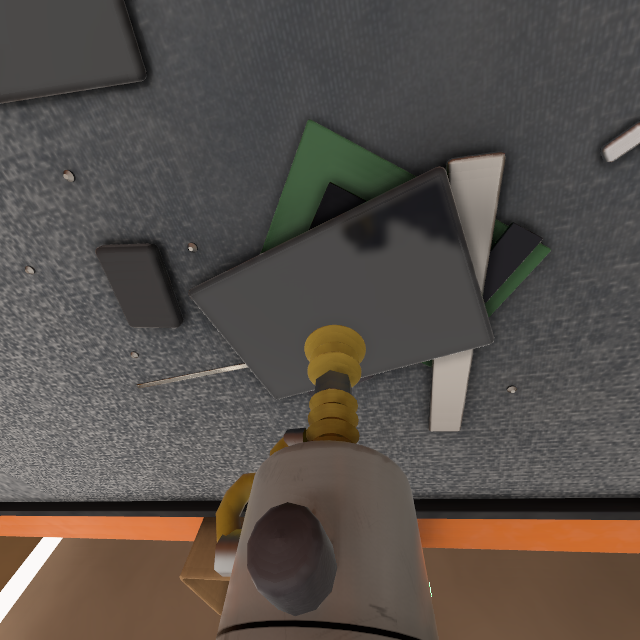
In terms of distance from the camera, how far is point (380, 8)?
0.138 m

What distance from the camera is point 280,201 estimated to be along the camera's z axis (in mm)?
185

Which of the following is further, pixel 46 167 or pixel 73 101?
pixel 46 167

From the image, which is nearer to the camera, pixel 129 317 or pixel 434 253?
pixel 434 253

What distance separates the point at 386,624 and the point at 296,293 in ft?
0.559

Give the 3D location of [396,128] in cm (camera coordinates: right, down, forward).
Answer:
(4.0, -10.1, 16.1)

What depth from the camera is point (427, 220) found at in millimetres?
163

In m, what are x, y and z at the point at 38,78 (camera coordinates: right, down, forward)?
(-0.149, -0.128, 0.162)

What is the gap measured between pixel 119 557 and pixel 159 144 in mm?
2264

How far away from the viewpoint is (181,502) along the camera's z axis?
0.405 meters

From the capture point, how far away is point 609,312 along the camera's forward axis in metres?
0.200

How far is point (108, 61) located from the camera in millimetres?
154

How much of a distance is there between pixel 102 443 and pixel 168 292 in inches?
10.12

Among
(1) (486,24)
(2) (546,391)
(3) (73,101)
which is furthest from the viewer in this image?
(2) (546,391)

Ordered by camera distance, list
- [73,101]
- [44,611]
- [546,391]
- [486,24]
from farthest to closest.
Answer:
1. [44,611]
2. [546,391]
3. [73,101]
4. [486,24]

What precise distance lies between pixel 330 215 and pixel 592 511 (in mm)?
371

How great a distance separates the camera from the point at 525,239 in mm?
176

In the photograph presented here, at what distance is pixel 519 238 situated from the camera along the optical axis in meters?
0.176

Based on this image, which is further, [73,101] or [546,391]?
[546,391]

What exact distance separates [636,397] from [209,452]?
391 millimetres

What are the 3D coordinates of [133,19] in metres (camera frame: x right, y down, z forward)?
(-0.092, -0.148, 0.150)

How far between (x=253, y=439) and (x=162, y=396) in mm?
100

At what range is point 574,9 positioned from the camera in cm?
13.1
